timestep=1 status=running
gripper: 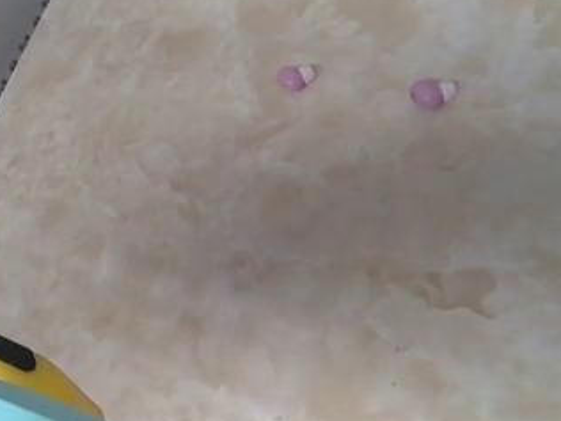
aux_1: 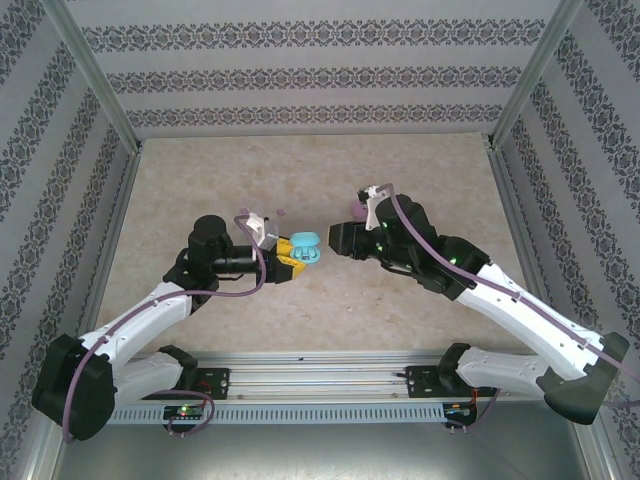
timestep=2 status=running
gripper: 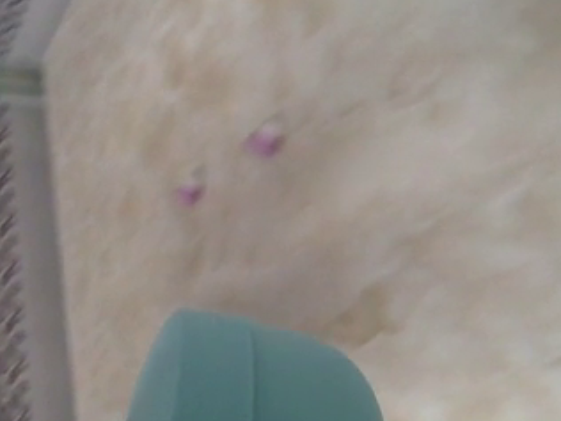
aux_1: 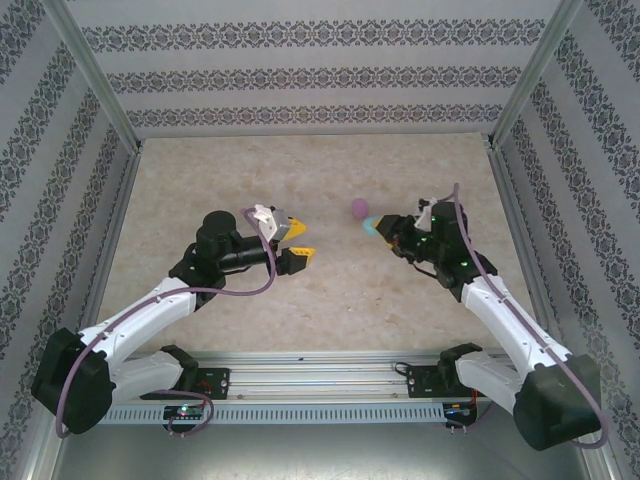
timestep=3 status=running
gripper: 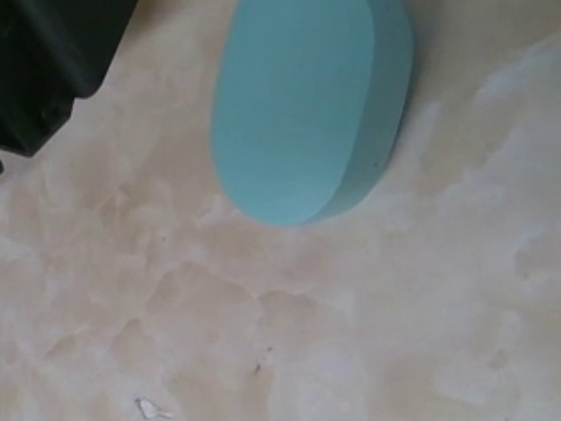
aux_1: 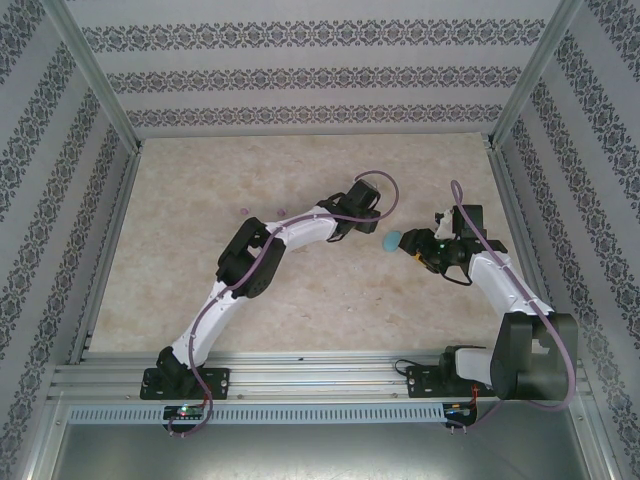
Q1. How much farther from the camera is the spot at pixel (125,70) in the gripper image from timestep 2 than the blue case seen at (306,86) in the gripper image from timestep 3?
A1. 480 millimetres

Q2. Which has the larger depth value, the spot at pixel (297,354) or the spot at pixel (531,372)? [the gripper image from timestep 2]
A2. the spot at pixel (531,372)

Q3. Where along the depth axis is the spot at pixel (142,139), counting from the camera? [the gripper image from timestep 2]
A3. 594 millimetres

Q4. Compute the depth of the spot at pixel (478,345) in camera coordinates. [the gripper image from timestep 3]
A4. 161 millimetres

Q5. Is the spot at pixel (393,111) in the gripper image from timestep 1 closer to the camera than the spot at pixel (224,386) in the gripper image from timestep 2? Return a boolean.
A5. false

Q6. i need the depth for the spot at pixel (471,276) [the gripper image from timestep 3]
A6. 160 millimetres

